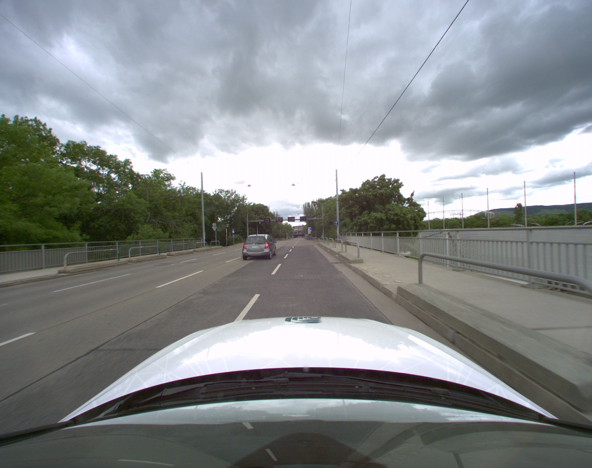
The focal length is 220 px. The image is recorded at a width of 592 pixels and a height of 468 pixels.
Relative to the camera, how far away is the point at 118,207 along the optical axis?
2193 centimetres

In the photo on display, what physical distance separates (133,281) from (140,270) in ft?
12.2

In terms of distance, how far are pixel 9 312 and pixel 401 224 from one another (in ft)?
78.6

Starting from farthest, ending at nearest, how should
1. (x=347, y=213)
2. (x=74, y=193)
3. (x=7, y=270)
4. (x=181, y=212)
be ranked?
(x=181, y=212), (x=347, y=213), (x=74, y=193), (x=7, y=270)

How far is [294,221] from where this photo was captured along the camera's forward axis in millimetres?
57945

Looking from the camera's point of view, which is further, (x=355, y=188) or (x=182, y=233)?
(x=182, y=233)

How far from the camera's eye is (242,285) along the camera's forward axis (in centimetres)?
661

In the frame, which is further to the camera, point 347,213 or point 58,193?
point 347,213

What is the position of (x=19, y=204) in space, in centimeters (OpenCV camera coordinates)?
(-1686, -166, 1331)

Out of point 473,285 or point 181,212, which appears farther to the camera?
point 181,212

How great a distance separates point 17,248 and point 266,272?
1394 centimetres

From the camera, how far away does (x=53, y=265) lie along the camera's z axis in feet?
39.7

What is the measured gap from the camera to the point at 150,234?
68.9 ft

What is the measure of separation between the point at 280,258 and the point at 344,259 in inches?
188

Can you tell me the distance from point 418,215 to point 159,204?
29220 mm

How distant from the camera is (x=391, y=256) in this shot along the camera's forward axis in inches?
452

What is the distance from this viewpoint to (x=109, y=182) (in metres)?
25.1

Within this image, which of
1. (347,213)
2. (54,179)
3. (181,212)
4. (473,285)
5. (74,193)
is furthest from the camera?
(181,212)

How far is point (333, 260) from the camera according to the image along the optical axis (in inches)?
490

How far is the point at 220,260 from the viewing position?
14279 mm

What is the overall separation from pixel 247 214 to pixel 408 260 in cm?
5105

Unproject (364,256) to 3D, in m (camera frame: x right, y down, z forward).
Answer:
(3.55, 1.29, 12.31)

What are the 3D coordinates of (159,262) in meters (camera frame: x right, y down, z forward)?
(-9.32, 1.95, 14.67)
